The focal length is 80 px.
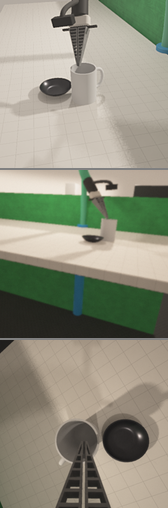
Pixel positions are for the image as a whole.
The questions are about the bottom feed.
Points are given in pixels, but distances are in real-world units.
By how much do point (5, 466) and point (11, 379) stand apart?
0.317 m

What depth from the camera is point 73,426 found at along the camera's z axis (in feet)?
0.624

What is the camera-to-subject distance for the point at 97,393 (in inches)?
9.03

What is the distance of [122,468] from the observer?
0.686 feet

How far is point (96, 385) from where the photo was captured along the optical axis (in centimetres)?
23.0

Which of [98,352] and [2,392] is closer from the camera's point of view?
[98,352]

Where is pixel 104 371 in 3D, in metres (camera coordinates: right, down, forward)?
(0.057, -0.148, 0.227)

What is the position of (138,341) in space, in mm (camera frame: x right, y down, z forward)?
(140, -214, 213)

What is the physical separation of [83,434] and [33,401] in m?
0.204

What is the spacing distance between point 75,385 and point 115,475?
0.924 ft

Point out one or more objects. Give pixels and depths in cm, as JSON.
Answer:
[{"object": "mug", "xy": [73, 438], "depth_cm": 22.5}, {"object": "bowl", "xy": [126, 440], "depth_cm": 20.6}]

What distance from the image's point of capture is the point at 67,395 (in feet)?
0.810

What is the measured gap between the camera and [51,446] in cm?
25.2

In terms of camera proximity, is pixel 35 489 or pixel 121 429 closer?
pixel 121 429

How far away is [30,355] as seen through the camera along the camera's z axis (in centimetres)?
27.7

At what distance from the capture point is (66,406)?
24.6 centimetres

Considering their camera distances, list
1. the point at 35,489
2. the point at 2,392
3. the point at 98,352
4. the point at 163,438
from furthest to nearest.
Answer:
the point at 2,392 > the point at 35,489 > the point at 98,352 > the point at 163,438

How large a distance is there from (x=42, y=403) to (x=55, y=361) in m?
0.136
